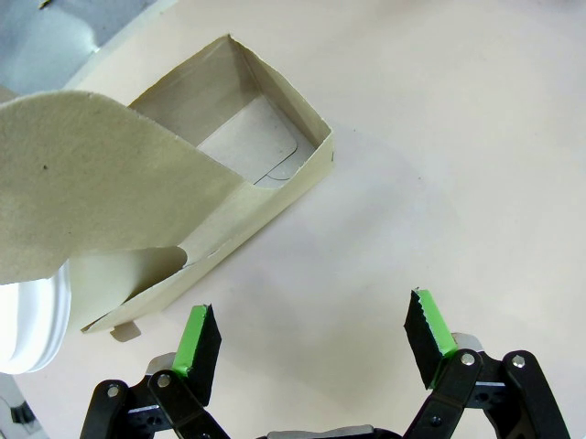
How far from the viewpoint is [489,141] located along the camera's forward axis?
0.742 feet

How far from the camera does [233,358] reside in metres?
0.244

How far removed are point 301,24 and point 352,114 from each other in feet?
0.326

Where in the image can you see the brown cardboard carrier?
(228,175)

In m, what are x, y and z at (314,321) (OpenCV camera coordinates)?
(0.016, 0.072, 0.238)

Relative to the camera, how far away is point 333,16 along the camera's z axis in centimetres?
25.1

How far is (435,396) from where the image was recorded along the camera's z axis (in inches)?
2.91

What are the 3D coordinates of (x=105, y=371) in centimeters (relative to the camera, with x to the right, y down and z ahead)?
(-17.9, 14.1, 26.1)

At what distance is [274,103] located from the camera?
250mm

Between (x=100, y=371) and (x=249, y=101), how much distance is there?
285 millimetres

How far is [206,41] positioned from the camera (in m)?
0.267

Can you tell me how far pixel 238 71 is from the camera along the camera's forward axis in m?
0.207

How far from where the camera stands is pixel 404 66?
24.0cm

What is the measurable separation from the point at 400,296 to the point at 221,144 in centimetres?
18.1

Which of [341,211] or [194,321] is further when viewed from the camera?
[341,211]

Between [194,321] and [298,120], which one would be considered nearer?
[194,321]

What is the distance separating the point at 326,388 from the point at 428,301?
15.1 centimetres
